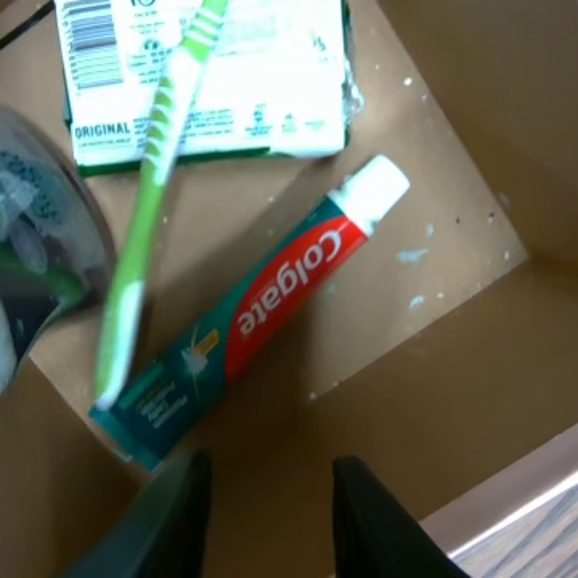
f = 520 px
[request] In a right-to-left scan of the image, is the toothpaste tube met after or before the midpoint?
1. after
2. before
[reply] 1
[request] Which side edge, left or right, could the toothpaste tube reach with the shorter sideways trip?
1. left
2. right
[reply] 1
